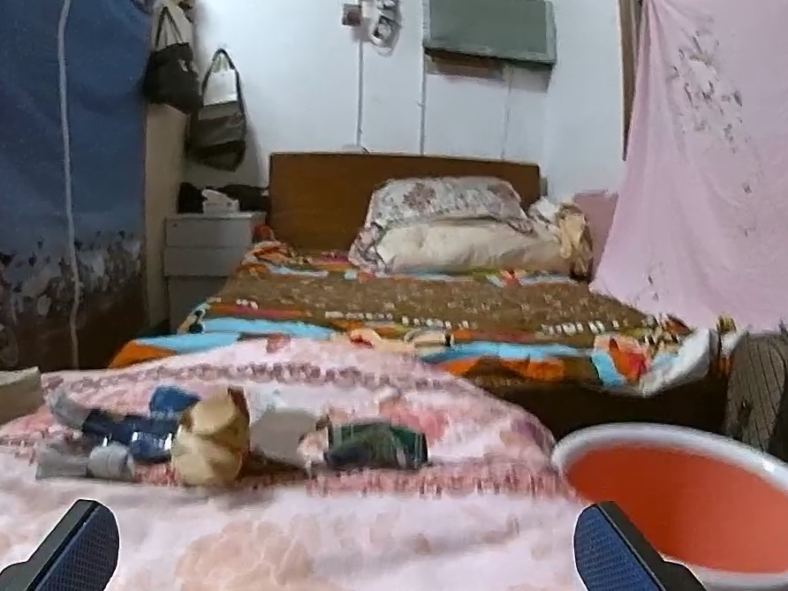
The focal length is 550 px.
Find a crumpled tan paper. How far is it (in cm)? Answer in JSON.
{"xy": [215, 435], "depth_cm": 30.8}
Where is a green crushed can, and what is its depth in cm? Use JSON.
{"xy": [378, 445], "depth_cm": 33.8}
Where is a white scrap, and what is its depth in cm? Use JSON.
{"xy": [279, 430], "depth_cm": 35.6}
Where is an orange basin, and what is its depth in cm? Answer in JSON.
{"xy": [696, 522], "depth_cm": 46.1}
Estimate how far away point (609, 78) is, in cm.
191.3
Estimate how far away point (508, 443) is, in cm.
36.1
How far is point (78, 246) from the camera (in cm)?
141.1
